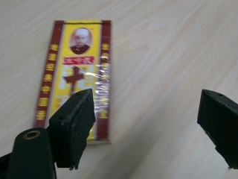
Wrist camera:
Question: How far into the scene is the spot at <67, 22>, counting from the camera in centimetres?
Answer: 16.8 cm

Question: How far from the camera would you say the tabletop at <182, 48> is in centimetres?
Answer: 18.2 cm

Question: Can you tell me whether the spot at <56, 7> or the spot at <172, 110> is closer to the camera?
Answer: the spot at <172, 110>

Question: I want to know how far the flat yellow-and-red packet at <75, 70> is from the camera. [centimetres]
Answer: 14.5 cm

